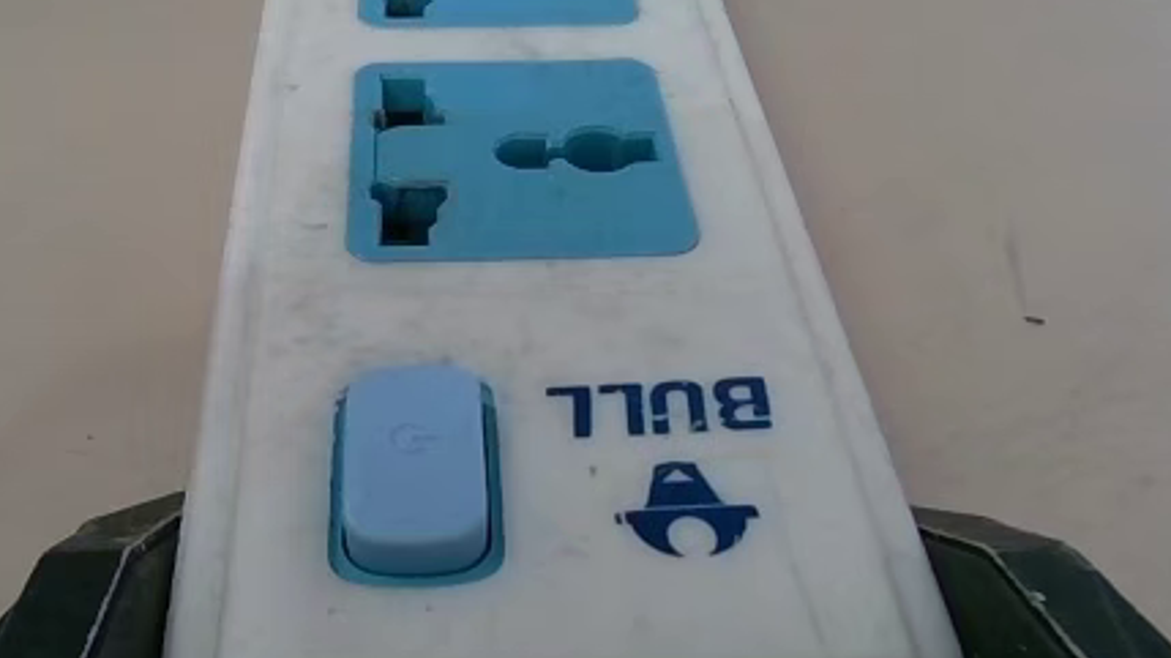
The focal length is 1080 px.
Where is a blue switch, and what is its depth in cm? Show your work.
Location: (410, 476)
Opposite edges: (334, 472), (495, 472)
Apparent size = 495 − 334 = 161 px
Physical size ≈ 1.1 cm
Distance = focal length × physical size / apparent size = 1080 × 1.1 / 161 = 7.4 cm
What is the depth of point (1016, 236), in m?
0.154
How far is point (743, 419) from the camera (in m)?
0.082
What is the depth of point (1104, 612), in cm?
6.9
